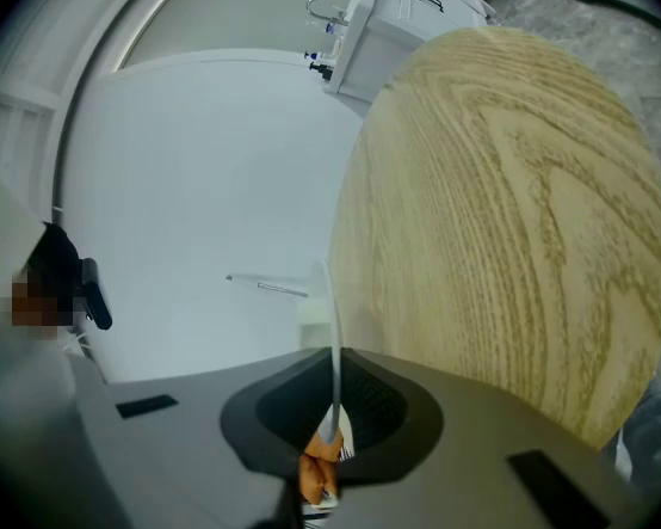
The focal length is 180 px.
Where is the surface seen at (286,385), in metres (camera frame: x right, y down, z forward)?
(-0.018, 0.049, 0.065)

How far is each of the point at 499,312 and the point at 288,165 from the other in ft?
2.530

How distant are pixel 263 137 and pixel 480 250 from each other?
0.813 meters

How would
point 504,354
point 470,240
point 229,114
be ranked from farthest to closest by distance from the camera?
point 229,114 > point 470,240 > point 504,354

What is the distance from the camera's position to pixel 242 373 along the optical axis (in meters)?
0.066

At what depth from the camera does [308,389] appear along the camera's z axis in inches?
3.04

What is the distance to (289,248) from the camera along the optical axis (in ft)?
2.439

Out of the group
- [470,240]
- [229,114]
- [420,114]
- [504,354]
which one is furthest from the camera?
[229,114]

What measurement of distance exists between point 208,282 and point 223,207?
322 millimetres

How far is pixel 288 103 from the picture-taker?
590 millimetres

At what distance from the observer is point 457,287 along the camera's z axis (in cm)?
8.7

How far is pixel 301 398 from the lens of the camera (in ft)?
0.238

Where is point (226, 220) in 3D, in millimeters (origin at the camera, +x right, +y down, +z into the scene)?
(-420, -174, 666)

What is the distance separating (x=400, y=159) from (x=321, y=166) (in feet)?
1.999

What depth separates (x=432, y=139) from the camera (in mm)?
107

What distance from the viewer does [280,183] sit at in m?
0.673

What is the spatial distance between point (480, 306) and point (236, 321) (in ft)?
2.961

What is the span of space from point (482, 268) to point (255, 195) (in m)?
0.754

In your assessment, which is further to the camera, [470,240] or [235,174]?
[235,174]

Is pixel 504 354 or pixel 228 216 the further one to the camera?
pixel 228 216

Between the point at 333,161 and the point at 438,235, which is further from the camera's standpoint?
the point at 333,161

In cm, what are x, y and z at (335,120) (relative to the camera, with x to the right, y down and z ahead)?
(1.1, -60.9, 63.7)

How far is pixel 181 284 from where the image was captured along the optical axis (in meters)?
0.674
